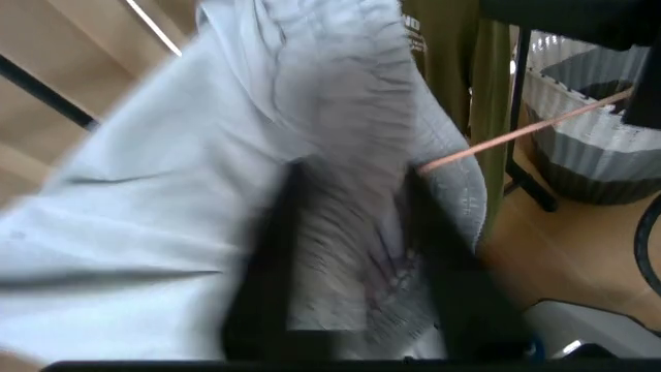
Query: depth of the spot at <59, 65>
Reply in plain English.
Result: Depth: 59.5 cm.
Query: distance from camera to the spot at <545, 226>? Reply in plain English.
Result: Approximately 101.4 cm.
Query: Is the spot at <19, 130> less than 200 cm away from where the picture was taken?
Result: Yes.
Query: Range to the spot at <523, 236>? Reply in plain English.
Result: Estimated at 103.0 cm.
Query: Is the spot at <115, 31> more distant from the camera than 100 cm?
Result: No.
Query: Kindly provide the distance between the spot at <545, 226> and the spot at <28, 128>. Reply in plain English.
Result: Straight line: 132.8 cm.
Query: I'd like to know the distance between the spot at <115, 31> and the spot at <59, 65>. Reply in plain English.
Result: ~12.0 cm
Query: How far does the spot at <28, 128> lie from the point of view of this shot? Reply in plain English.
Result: 64.9 cm, roughly.
